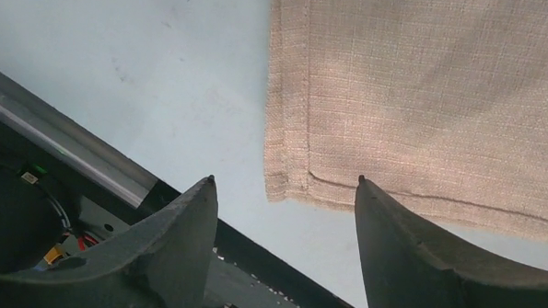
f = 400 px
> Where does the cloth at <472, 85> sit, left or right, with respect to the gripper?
Right.
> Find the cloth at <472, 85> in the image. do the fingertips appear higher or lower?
Lower.
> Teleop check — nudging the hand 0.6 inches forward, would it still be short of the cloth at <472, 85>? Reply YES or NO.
YES.
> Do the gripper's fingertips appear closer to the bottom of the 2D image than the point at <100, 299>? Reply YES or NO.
NO.
